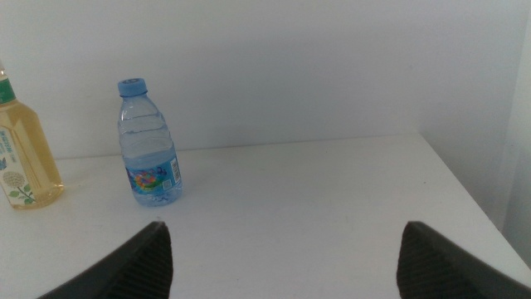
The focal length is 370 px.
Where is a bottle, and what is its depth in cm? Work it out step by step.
Location: (146, 142)
Opposite edges: (130, 78), (161, 204)
Size in the image = √((161 - 130)² + (204 - 78)²) = 130 px
Actual size ≈ 16.8 cm
Depth = focal length · actual size / size in the image = 370 · 16.8 / 130 = 47.8 cm
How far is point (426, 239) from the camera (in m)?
0.101
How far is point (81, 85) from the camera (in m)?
0.625
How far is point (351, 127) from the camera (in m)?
0.644
